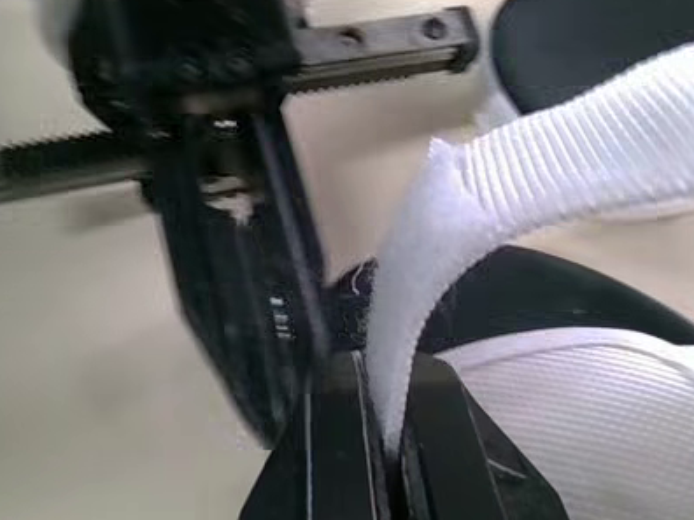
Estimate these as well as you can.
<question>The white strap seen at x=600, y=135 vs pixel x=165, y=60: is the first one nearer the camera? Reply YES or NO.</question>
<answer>YES</answer>
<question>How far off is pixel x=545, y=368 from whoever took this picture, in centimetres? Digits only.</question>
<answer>10.7</answer>
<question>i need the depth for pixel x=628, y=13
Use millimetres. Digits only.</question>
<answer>187</answer>
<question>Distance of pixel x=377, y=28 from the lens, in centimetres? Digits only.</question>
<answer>15.1</answer>
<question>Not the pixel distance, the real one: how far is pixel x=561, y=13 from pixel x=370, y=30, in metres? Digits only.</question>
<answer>0.069</answer>
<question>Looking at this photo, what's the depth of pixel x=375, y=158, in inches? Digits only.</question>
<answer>8.2</answer>
